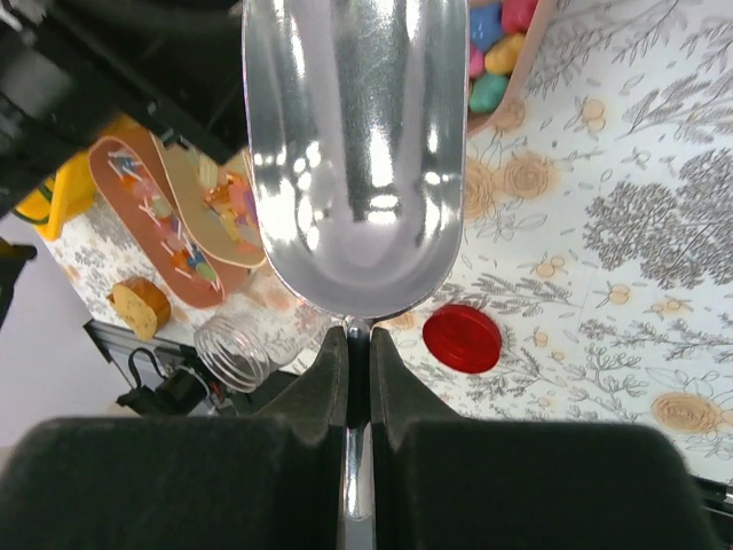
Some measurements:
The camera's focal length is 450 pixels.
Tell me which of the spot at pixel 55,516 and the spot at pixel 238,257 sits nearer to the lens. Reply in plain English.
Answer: Between the spot at pixel 55,516 and the spot at pixel 238,257, the one closer to the camera is the spot at pixel 55,516.
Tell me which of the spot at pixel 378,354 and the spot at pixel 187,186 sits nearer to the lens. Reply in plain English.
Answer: Between the spot at pixel 378,354 and the spot at pixel 187,186, the one closer to the camera is the spot at pixel 378,354.
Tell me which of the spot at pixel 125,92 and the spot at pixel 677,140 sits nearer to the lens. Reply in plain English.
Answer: Between the spot at pixel 125,92 and the spot at pixel 677,140, the one closer to the camera is the spot at pixel 125,92.
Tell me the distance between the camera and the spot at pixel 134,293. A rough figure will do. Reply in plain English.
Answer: The spot at pixel 134,293 lies at roughly 0.60 metres from the camera.
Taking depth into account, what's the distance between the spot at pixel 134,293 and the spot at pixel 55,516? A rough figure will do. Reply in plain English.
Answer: Measured point to point, the spot at pixel 134,293 and the spot at pixel 55,516 are 0.64 metres apart.
